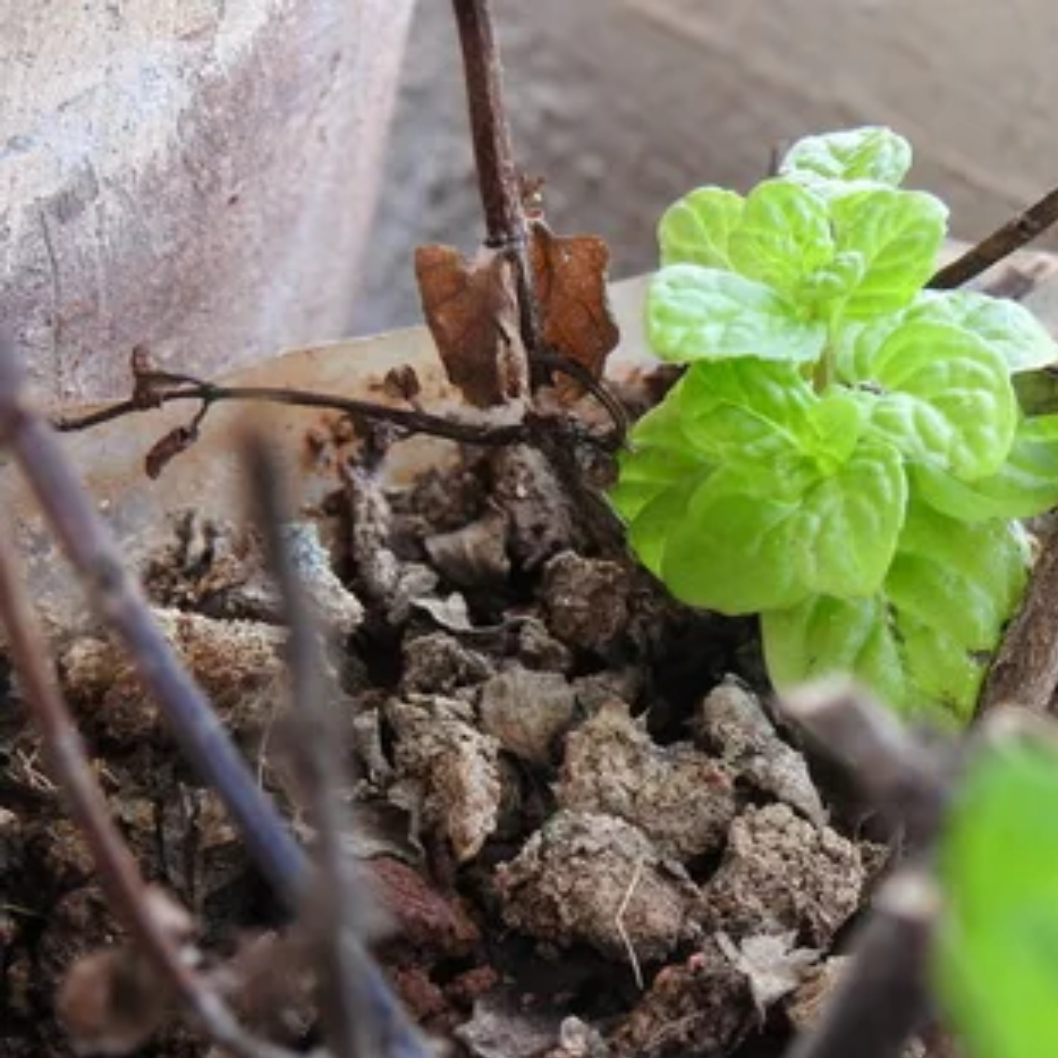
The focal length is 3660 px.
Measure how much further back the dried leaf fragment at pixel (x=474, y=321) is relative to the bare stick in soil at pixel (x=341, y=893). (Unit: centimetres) Around 12.5 cm deeper.
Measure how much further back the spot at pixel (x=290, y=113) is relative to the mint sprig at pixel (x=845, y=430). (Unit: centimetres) Around 5.9 cm deeper.
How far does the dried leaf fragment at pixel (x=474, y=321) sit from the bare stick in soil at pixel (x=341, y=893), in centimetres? Just about 13.6 cm.
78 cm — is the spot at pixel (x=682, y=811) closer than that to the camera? yep
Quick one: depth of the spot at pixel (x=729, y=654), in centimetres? Maybe 37.9 cm.
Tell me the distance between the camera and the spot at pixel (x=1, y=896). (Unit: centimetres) 34.7 cm or so.
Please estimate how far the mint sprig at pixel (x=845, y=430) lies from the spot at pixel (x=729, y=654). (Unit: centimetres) Best guess: 4.0 cm.
